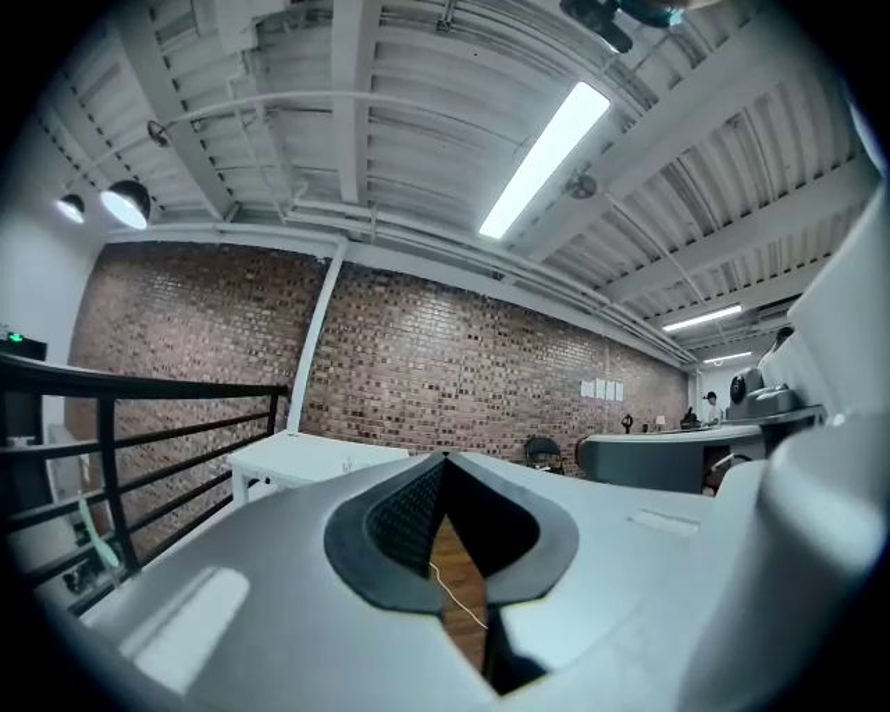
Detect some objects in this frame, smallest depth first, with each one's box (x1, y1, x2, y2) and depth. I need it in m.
1. white table: [227, 431, 409, 506]; 0.726 m
2. black chair: [524, 437, 565, 474]; 2.233 m

